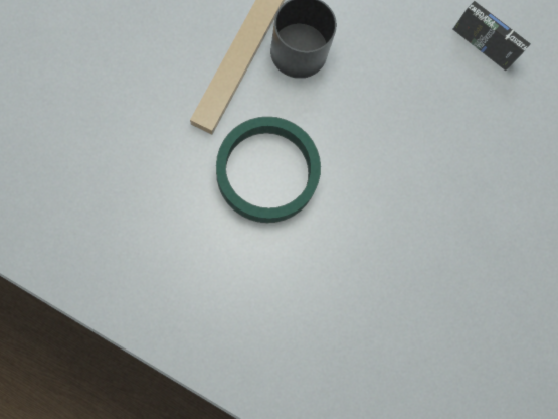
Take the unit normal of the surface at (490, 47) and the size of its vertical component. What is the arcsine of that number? 0 deg
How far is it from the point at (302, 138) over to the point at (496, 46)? 20.6 centimetres
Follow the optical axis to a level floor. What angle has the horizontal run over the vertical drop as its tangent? 12 deg
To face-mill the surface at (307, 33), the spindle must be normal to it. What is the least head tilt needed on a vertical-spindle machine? 0 deg
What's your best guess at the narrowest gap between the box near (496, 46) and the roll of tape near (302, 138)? 18.8 centimetres
